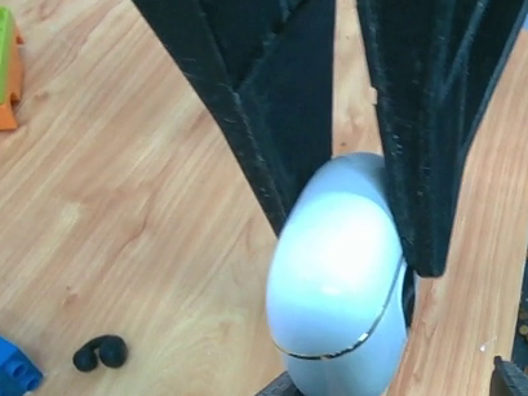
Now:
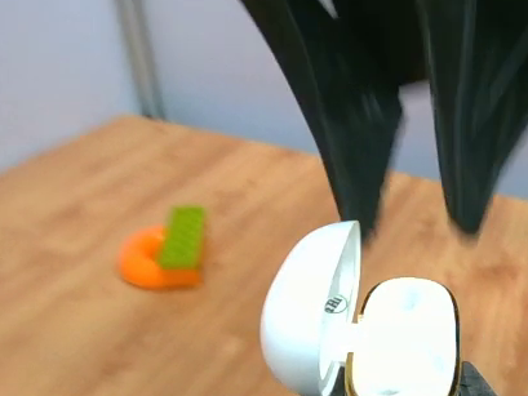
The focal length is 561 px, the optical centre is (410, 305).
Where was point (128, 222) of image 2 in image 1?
out of view
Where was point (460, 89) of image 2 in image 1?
moved
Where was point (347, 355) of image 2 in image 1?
moved
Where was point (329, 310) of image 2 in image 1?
moved
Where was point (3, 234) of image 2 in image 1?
out of view
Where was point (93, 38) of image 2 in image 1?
out of view
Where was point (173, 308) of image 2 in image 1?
out of view
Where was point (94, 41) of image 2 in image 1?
out of view
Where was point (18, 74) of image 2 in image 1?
out of view
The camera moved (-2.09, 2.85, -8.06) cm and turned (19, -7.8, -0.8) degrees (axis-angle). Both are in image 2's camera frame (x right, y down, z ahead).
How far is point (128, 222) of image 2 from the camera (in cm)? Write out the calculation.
Match in image 1: out of view, so can't triangulate
Depth ≈ 58.9 cm
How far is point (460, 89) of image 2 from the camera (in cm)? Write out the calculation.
Match in image 1: it moved, so can't triangulate
Depth ≈ 17.6 cm
